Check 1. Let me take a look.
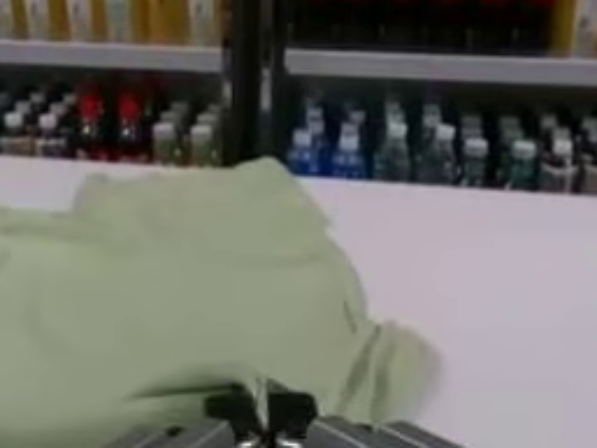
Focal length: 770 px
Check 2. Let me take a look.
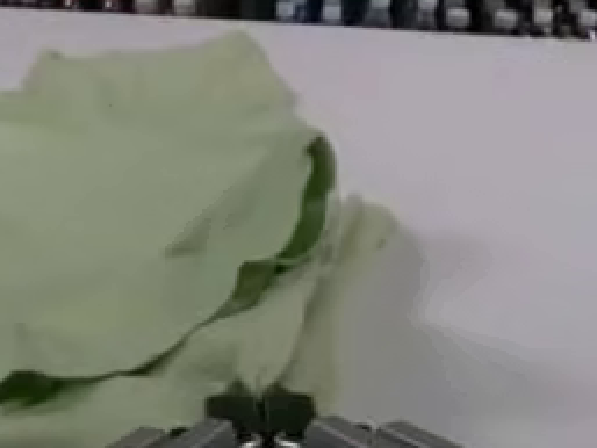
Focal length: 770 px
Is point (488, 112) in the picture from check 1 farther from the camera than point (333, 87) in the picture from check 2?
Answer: yes
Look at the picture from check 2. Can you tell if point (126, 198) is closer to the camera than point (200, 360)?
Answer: no
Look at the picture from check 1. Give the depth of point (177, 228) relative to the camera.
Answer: approximately 21.3 inches
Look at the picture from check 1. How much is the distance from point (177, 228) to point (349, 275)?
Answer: approximately 5.1 inches
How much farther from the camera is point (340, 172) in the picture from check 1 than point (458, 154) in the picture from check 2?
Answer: 34.7 inches
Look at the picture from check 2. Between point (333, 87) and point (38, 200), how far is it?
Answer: approximately 9.3 inches
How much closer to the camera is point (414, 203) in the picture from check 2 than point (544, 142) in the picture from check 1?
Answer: 38.2 inches
